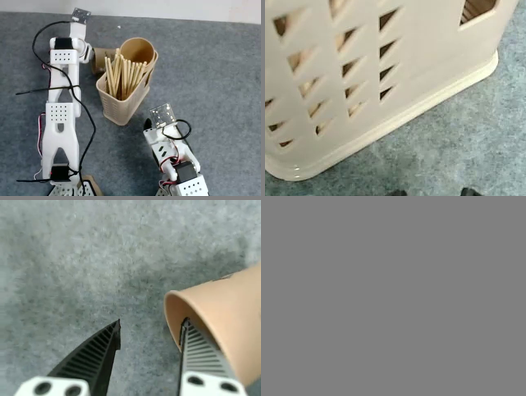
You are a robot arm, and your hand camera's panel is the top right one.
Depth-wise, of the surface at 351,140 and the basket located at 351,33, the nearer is the basket located at 351,33.
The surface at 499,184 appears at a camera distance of 0.175 m.
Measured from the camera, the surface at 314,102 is 0.135 m away.
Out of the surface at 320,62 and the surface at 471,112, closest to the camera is the surface at 320,62.
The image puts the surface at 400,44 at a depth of 0.139 m.
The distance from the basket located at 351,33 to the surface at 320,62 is 0.013 m.
